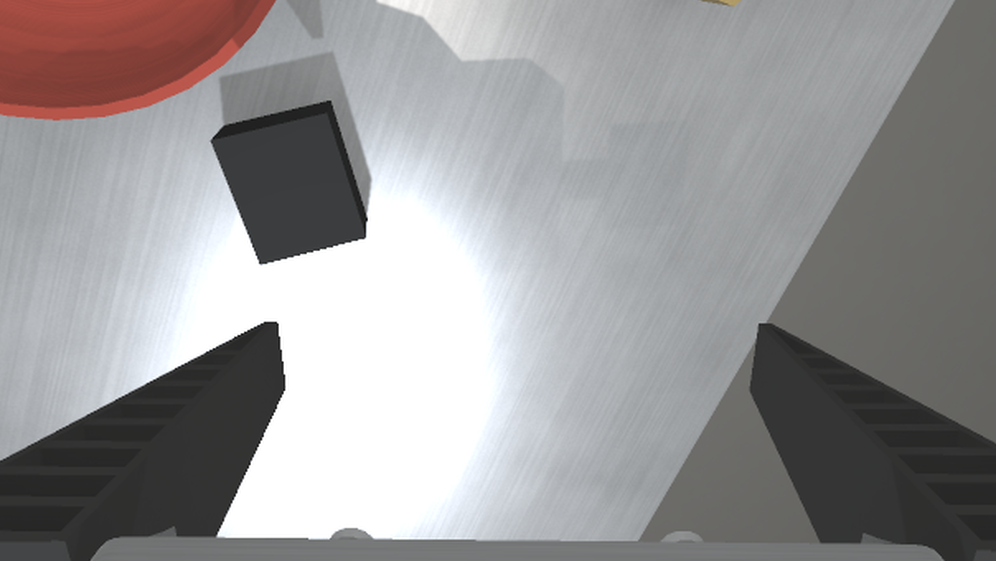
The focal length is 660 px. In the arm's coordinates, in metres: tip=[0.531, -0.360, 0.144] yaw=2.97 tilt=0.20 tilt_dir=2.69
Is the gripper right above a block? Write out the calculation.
Block: pixel (292, 182)
Spot straight below the gripper: (467, 211)
Error right in the picture: about -0.052 m
Error up in the picture: about 0.019 m
Picture right, in the arm's axes = (cos(yaw), sin(yaw)) = (cos(2.97), sin(2.97)) = (-0.985, 0.171)
Picture up, in the arm's axes = (-sin(yaw), cos(yaw)) = (-0.171, -0.985)
Move = error right * picture right + error up * picture up = -0.052 * (-0.985, 0.171) + 0.019 * (-0.171, -0.985) = (0.048, -0.028) m
New position = tip + move = (0.531, -0.360) + (0.048, -0.028) = (0.579, -0.388) m
Distance to move = sqrt(0.048^2 + (-0.028)^2) = 0.056 m
Lined up (within 0.02 m)? 0.056 >= 0.02, so no
